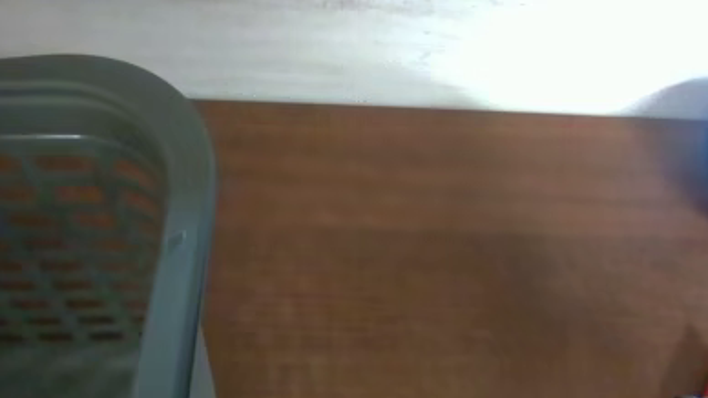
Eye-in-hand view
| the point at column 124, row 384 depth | 17.0 inches |
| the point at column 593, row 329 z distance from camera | 19.3 inches |
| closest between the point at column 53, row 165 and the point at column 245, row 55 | the point at column 53, row 165 |
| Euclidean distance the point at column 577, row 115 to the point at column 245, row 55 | 13.7 inches |
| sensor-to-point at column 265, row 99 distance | 25.0 inches |
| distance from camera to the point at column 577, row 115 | 24.6 inches |
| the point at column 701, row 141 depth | 23.9 inches |
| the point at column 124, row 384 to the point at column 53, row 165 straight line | 8.3 inches |
